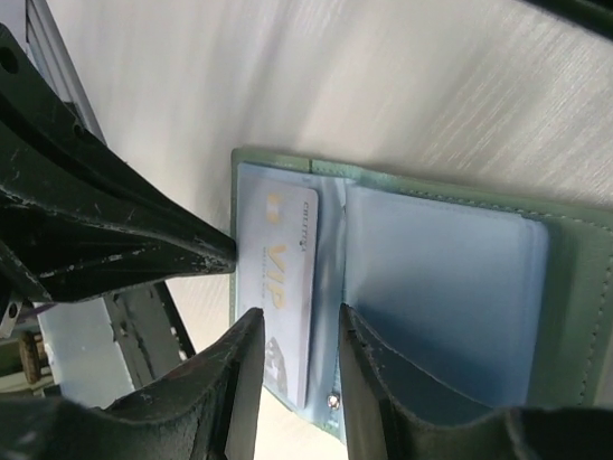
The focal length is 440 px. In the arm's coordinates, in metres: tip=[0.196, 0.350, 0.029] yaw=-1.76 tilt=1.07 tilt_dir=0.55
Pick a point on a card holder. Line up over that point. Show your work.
Card holder: pixel (587, 244)
Where the gripper would land: (327, 310)
Gap right in the image ≈ 0.079 m
Gap up in the image ≈ 0.032 m
Image right, in the arm's axes = (cos(yaw), sin(yaw)) = (cos(-1.76), sin(-1.76)) = (-0.188, -0.982)
Image up, in the arm's axes = (-sin(yaw), cos(yaw)) = (0.982, -0.188)
Move = gap right × image right + gap up × image up = 0.079 × (-0.188, -0.982) + 0.032 × (0.982, -0.188) = (0.017, -0.084) m
Target = tip + move = (0.196, 0.350) + (0.017, -0.084) = (0.213, 0.266) m
Length of the move = √(0.017² + (-0.084)²) = 0.086 m
Lined up to begin with (within 0.02 m)? 0.086 ≥ 0.02, so no
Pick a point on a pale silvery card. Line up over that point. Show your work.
Pale silvery card: pixel (276, 213)
Where the gripper would land: (327, 310)
Gap right in the image ≈ -0.030 m
Gap up in the image ≈ 0.033 m
Image right, in the arm's axes = (cos(yaw), sin(yaw)) = (cos(-1.76), sin(-1.76)) = (-0.188, -0.982)
Image up, in the arm's axes = (-sin(yaw), cos(yaw)) = (0.982, -0.188)
Move = gap right × image right + gap up × image up = -0.030 × (-0.188, -0.982) + 0.033 × (0.982, -0.188) = (0.038, 0.023) m
Target = tip + move = (0.196, 0.350) + (0.038, 0.023) = (0.234, 0.373) m
Length of the move = √(0.038² + 0.023²) = 0.044 m
Lined up to begin with (within 0.02 m)? 0.044 ≥ 0.02, so no
